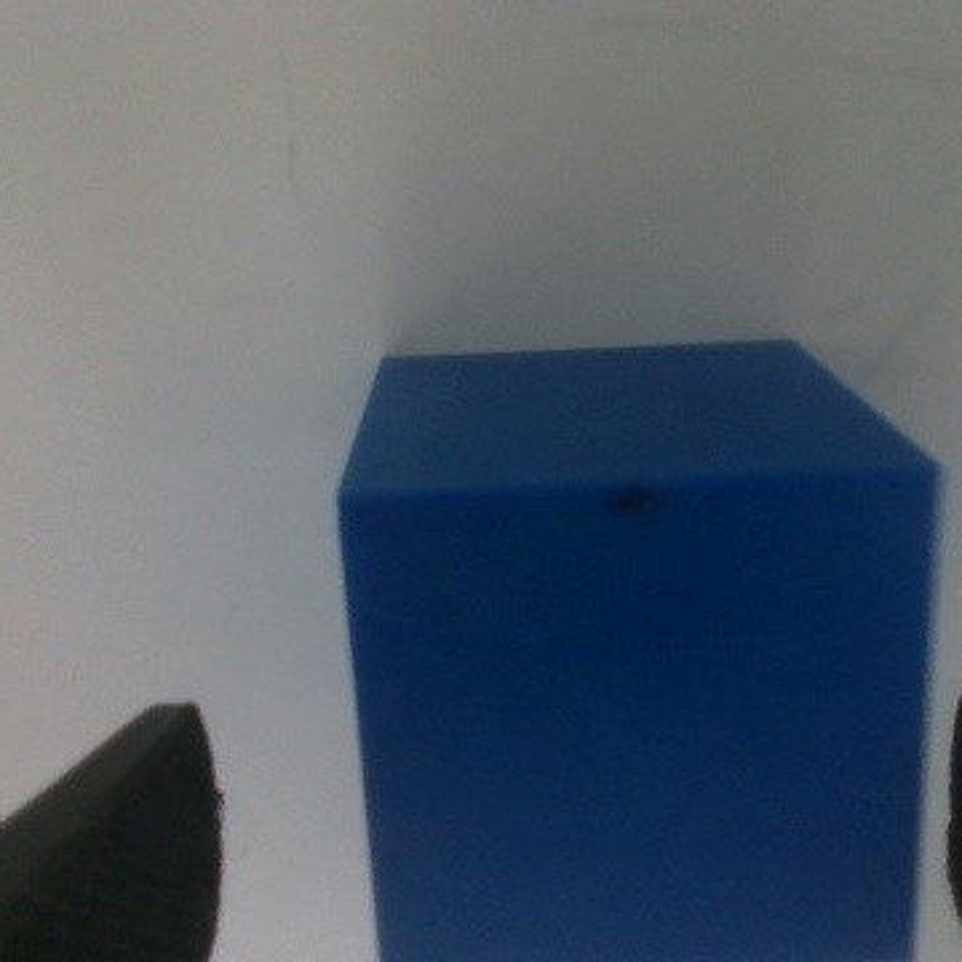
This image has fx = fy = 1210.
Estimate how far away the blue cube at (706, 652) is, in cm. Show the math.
Physical span ≈ 5.5 cm
Edge pixels: (351, 652), (928, 652)
Span in the image = 928 - 351 = 577 px
Depth = focal length × physical span / span in the image = 1210 × 5.5 / 577 = 11.5 cm
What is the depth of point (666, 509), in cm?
10.7
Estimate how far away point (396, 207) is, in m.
0.150
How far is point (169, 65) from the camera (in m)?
0.144
